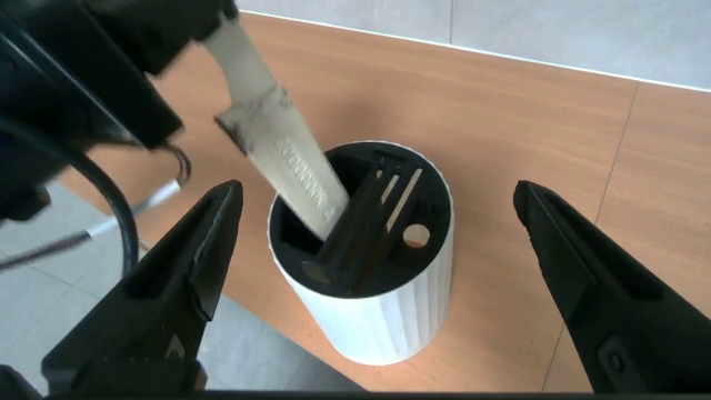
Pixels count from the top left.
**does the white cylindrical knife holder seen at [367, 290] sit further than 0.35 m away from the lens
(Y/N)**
N.

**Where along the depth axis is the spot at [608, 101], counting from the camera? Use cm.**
About 56.0 cm.

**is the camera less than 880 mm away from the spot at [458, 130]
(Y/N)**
Y.

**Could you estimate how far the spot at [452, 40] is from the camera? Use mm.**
The camera is 684 mm from the spot at [452, 40].

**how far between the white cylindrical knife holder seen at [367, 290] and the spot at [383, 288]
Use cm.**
Estimated: 1.2 cm.

